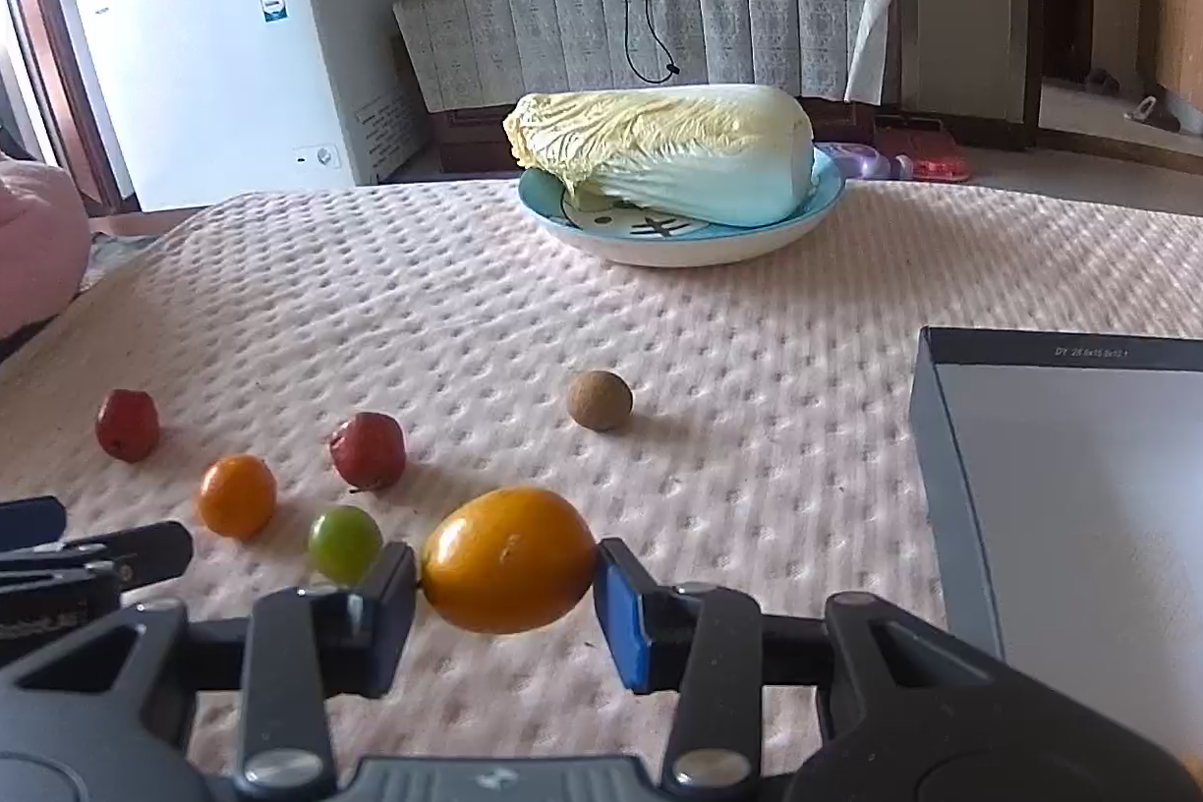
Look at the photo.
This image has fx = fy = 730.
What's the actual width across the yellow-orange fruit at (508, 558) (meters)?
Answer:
about 0.03 meters
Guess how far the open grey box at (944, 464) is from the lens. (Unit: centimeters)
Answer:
about 20 centimeters
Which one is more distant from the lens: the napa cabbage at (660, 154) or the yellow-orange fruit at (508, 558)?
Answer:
the napa cabbage
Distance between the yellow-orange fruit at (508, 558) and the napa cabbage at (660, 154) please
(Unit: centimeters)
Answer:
about 32 centimeters
